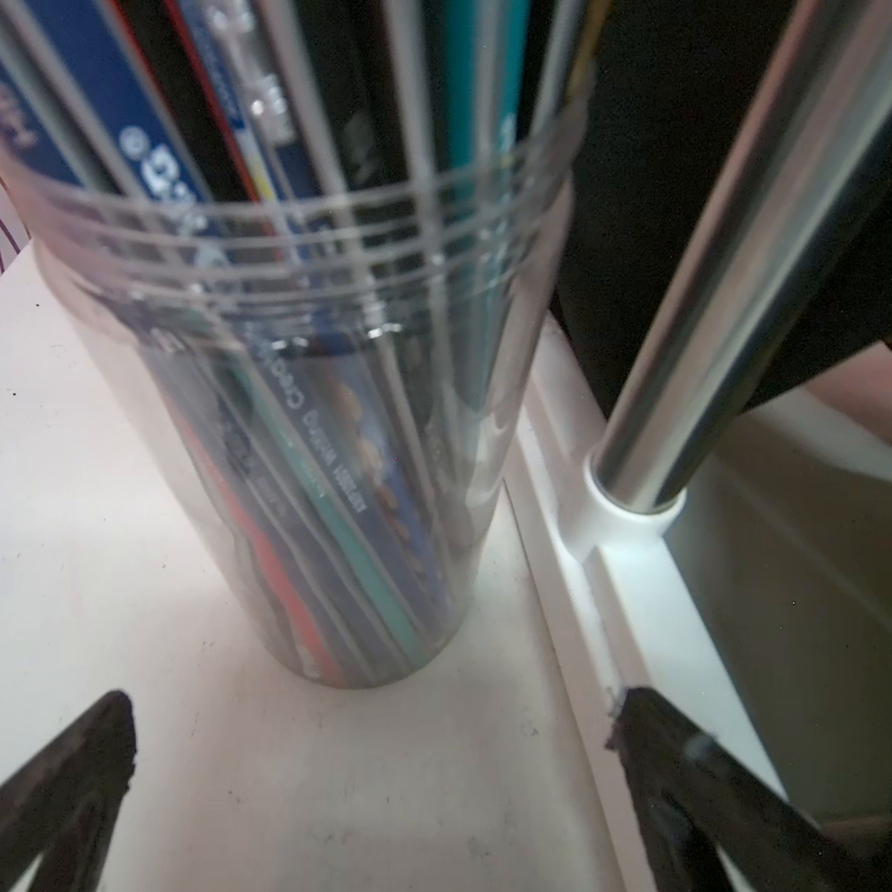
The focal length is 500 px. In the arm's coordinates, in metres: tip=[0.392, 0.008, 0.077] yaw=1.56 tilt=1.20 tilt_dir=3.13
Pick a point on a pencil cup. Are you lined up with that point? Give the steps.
Pencil cup: pixel (331, 336)
Where the gripper would land, going straight down: (380, 786)
Gap right in the picture ≈ -0.004 m
Gap up in the picture ≈ 0.022 m
Picture right, in the arm's axes = (cos(yaw), sin(yaw)) = (cos(1.56), sin(1.56)) = (0.011, 1.000)
Picture up, in the arm's axes = (-sin(yaw), cos(yaw)) = (-1.000, 0.011)
Move = gap right × picture right + gap up × picture up = -0.004 × (0.011, 1.000) + 0.022 × (-1.000, 0.011) = (-0.022, -0.004) m
Target = tip + move = (0.392, 0.008) + (-0.022, -0.004) = (0.370, 0.004) m
Length of the move = √((-0.022)² + (-0.004)²) = 0.022 m
Lined up (within 0.02 m)? 0.022 ≥ 0.02, so no
